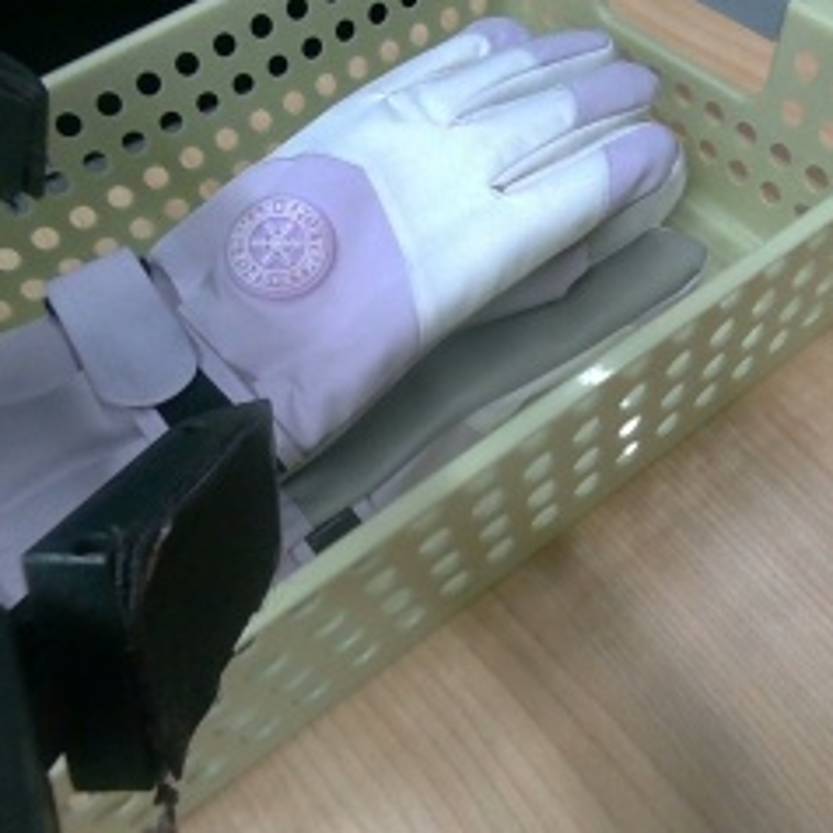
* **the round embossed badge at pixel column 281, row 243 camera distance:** 21 centimetres.
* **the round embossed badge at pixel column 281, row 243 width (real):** 3 centimetres.
